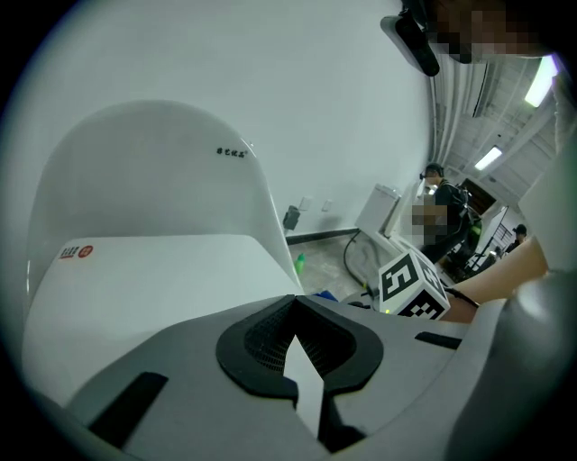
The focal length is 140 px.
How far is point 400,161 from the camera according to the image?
4.380 feet

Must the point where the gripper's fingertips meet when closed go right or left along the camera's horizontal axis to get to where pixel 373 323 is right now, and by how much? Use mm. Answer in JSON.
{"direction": "right", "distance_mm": 37}

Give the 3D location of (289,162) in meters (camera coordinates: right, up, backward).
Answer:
(0.000, 0.337, -0.650)

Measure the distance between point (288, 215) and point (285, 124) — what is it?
1.344 ft

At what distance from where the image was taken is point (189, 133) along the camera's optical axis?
152mm

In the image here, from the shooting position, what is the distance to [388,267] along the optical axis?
15.7 centimetres

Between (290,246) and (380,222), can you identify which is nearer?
(380,222)

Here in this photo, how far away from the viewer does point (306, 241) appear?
1.155 m

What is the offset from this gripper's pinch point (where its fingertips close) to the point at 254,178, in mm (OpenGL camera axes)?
(-70, 141, -116)

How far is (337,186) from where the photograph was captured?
97.1cm

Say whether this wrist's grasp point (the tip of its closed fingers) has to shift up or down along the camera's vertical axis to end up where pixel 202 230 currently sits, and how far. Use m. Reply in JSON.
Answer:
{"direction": "up", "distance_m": 0.051}

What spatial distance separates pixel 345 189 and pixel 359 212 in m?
0.503

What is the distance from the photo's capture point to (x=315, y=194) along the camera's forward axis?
0.890 m

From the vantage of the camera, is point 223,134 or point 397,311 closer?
point 397,311

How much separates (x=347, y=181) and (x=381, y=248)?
0.587 metres

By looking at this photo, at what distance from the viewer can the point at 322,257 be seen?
1.071 meters

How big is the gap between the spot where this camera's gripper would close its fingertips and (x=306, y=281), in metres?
0.749

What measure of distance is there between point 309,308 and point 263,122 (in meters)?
0.626

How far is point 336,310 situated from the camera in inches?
3.10

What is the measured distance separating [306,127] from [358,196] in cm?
90.0

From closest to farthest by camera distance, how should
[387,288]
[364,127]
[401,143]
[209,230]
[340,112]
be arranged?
[387,288], [209,230], [340,112], [364,127], [401,143]

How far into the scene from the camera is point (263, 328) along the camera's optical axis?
6.4 centimetres

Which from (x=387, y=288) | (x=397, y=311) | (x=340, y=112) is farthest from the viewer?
(x=340, y=112)

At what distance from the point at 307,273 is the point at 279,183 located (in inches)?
23.06

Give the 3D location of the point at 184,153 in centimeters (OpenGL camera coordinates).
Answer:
(-16.0, 11.4, -16.0)

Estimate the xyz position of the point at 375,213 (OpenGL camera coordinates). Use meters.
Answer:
(0.576, 0.100, -0.825)

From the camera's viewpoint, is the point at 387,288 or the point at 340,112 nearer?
the point at 387,288
